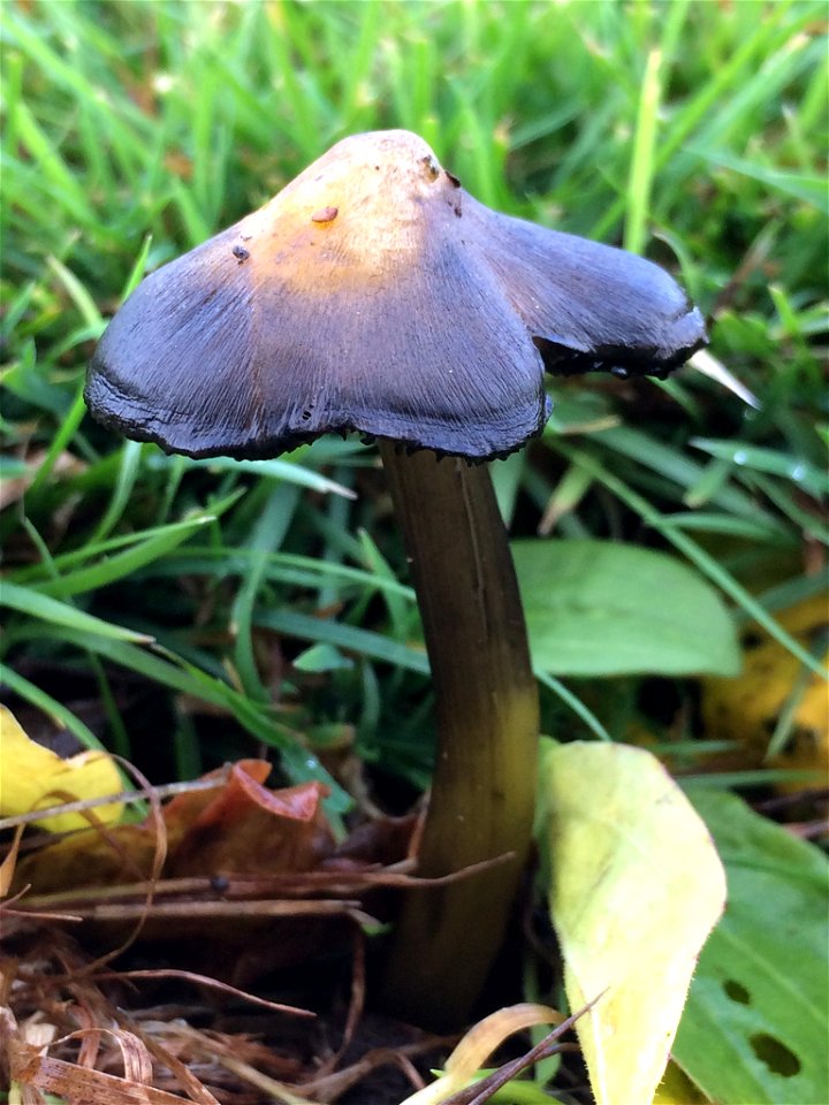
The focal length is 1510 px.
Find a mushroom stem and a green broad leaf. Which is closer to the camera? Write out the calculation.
Mushroom stem: pixel (468, 736), depth ≈ 13.2 cm
Green broad leaf: pixel (621, 611), depth ≈ 15.7 cm
Compare the depths: 13.2 < 15.7
Answer: mushroom stem
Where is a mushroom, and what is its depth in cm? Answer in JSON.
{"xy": [438, 406], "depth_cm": 10.8}
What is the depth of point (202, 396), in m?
0.111
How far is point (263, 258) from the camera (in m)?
0.116
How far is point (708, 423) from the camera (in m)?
0.175
